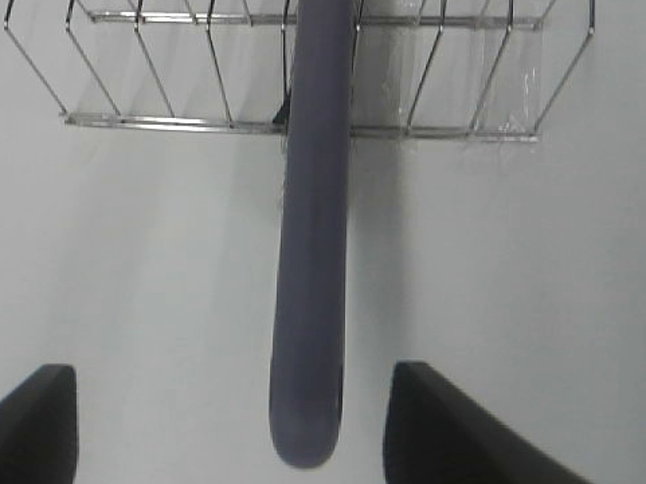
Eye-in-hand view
Along the gripper's axis, how far is the brush handle at (305, 394) ahead of the jaws? about 113 millimetres
Is the brush handle at (305, 394) positioned to the left or right of the gripper in this frame? right
